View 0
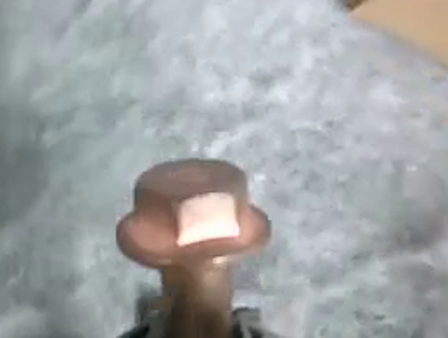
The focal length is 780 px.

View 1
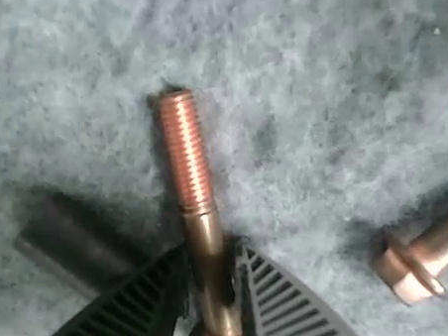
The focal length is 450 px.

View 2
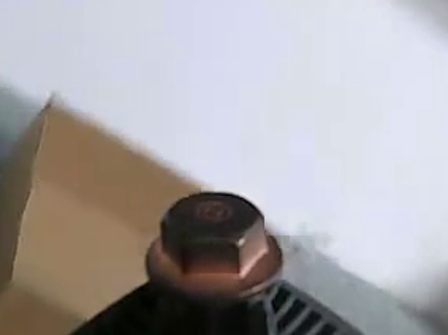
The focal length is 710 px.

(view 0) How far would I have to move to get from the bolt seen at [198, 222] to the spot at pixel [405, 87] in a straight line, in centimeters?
10.3 cm
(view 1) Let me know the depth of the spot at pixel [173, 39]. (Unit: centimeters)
10.4 cm
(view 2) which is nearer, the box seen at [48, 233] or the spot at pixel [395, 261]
the box seen at [48, 233]
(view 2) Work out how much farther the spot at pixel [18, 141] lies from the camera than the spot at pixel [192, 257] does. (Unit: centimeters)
28.3 cm
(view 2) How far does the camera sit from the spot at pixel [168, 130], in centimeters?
51.6 cm
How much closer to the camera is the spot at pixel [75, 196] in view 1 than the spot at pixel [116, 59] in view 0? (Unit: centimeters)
6.1 cm
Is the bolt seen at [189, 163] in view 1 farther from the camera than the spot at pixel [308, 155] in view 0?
no
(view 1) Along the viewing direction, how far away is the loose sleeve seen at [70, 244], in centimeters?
10.7 cm
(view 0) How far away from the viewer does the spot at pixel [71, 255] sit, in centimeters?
16.8 cm
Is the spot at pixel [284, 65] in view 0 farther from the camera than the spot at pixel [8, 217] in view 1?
yes
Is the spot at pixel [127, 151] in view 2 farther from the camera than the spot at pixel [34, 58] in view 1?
yes
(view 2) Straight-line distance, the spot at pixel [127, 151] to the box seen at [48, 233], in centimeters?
6.5 cm
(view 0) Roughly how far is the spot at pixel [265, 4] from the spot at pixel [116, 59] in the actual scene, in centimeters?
3.9 cm
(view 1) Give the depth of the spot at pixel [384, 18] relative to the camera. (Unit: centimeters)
10.1 cm
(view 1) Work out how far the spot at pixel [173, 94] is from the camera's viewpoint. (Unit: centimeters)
10.3 cm
